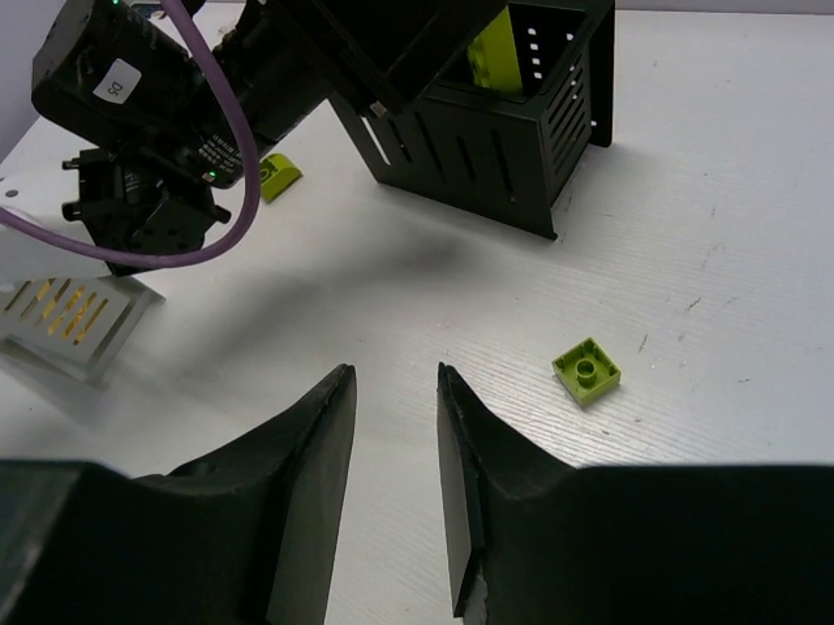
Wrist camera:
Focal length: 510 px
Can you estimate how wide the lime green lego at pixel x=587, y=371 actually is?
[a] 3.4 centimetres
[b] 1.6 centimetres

a

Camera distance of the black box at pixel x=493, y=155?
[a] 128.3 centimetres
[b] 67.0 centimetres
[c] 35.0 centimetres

c

